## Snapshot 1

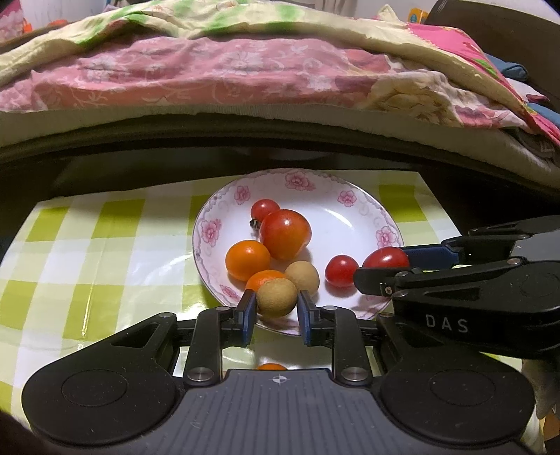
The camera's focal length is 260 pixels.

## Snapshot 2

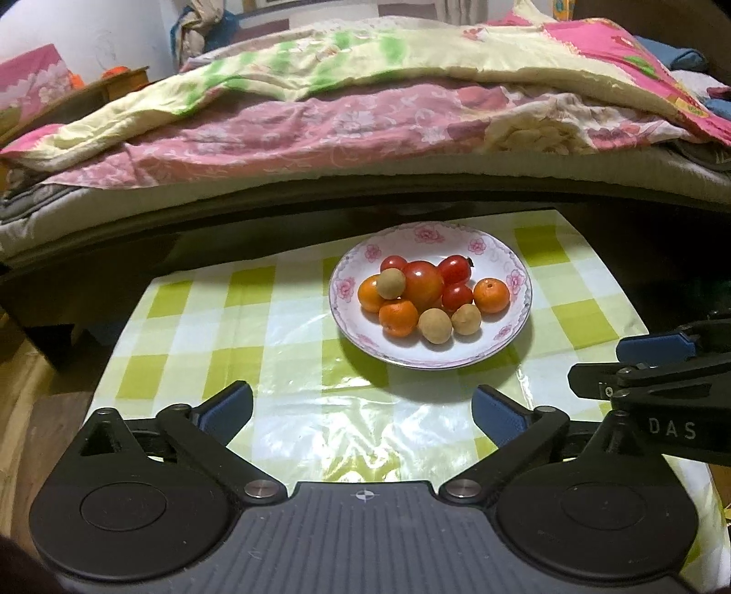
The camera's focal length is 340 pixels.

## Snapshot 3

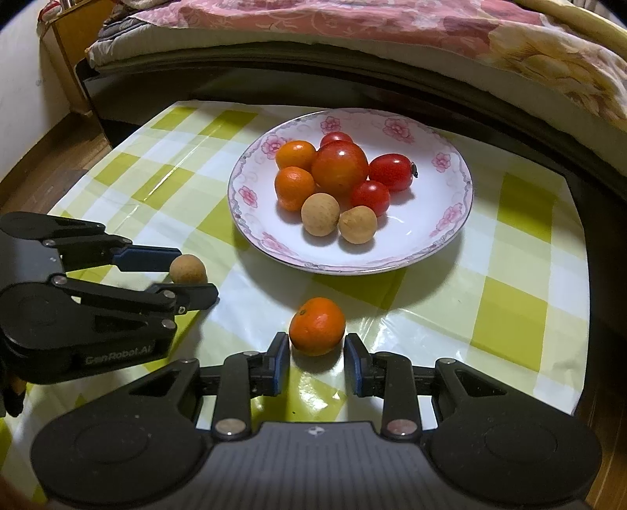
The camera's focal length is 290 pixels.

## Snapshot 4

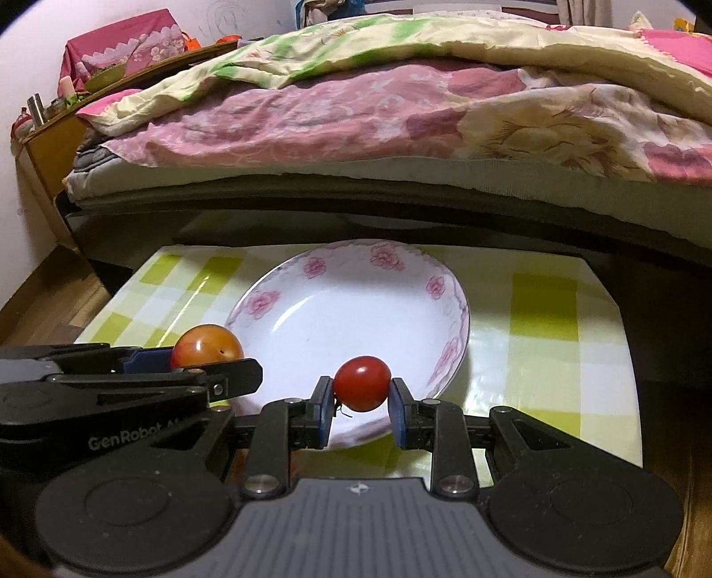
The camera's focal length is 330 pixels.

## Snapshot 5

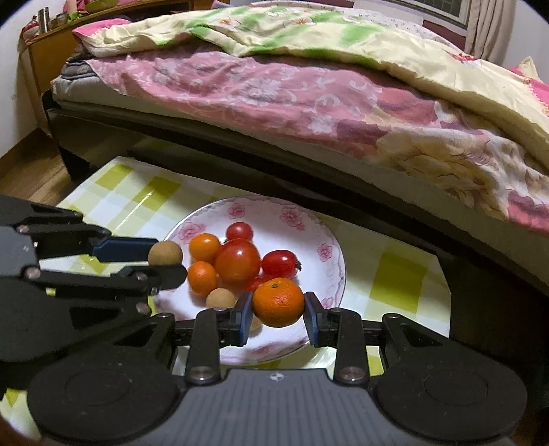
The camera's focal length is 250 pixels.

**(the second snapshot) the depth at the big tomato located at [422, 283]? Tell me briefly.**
Roughly 28.8 centimeters from the viewpoint.

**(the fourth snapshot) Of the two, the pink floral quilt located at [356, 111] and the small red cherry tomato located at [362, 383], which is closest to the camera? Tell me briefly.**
The small red cherry tomato is the nearer one.

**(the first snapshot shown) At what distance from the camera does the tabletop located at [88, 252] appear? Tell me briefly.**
21.3 centimeters or so.

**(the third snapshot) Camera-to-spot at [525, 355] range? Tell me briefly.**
Maybe 14.8 centimeters.

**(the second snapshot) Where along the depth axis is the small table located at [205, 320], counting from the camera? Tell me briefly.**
34.1 centimeters from the camera.

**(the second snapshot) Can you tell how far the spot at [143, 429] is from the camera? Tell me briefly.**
8.1 centimeters or so.

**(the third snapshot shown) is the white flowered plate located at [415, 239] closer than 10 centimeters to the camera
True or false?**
False

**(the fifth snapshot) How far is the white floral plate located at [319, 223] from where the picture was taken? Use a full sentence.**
The camera is 26.0 centimeters from the white floral plate located at [319, 223].

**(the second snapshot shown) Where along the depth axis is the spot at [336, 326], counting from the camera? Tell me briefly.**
I'd estimate 31.8 centimeters.

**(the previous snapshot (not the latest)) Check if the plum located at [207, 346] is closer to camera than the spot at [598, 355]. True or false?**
True

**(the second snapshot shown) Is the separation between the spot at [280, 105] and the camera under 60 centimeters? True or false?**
True

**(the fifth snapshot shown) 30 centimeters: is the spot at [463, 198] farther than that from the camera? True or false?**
False

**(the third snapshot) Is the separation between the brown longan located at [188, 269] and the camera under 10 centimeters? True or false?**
False

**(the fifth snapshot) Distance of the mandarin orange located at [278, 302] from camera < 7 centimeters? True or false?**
False

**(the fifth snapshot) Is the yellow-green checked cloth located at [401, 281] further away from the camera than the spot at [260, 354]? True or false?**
True

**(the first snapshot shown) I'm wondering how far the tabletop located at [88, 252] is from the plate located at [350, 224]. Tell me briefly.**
Roughly 27.0 centimeters.

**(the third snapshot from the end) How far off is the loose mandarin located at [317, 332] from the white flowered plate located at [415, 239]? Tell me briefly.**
About 9.8 centimeters apart.

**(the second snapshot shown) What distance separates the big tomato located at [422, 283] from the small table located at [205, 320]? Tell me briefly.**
Around 22.9 centimeters, point to point.

